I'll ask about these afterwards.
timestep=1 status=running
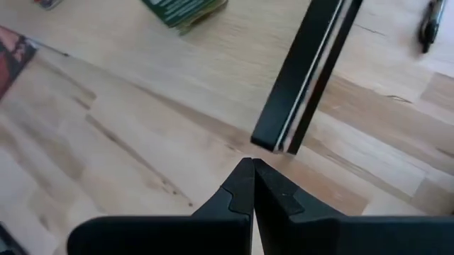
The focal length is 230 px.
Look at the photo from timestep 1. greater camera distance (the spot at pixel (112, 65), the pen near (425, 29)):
The spot at pixel (112, 65).
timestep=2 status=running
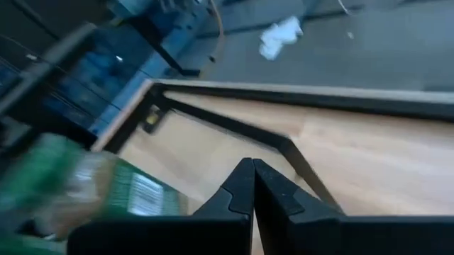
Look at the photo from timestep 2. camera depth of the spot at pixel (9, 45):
968 millimeters.
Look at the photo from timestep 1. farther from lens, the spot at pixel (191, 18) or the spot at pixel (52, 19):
The spot at pixel (52, 19).
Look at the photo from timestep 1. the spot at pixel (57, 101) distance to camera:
382 millimeters.
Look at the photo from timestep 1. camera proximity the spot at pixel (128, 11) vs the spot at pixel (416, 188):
The spot at pixel (416, 188).
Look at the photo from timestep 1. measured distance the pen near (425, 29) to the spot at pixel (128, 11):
391 millimeters.
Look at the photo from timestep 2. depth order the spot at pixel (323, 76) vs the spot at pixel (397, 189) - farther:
The spot at pixel (323, 76).
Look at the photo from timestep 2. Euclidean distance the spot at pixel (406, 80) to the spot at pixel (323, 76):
450 millimeters.
